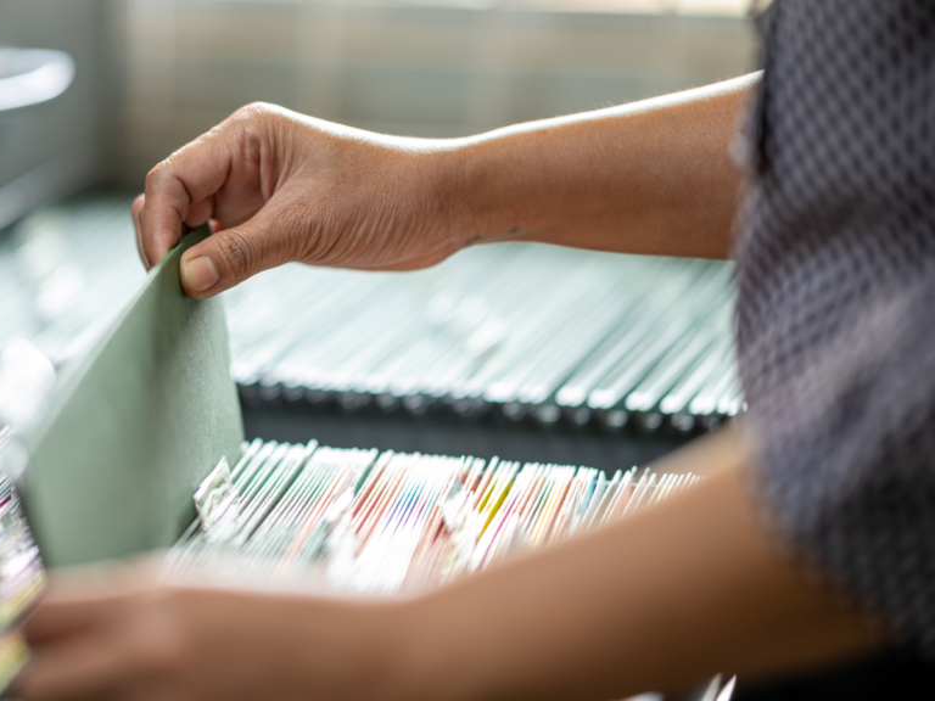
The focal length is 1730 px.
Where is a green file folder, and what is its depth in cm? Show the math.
Pixel: (135, 427)
Edges: (67, 564), (207, 233)
Size in pixels = √((207 - 67)² + (564 - 233)²) = 359 px
Physical size ≈ 20.0 cm
Depth = focal length × physical size / size in pixels = 1730 × 20.0 / 359 = 96.4 cm
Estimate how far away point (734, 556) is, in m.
0.79
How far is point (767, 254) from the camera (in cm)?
86.4
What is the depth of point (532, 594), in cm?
80.3
